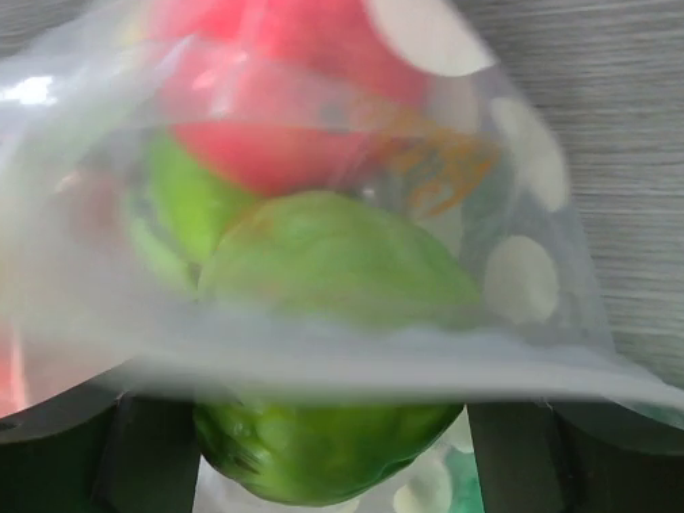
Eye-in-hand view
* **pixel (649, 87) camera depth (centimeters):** 19
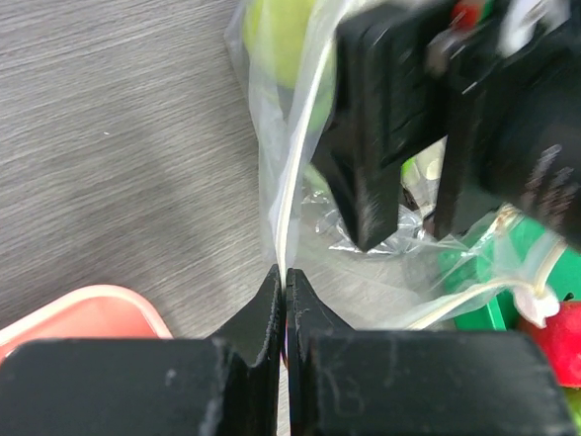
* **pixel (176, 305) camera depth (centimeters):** 27
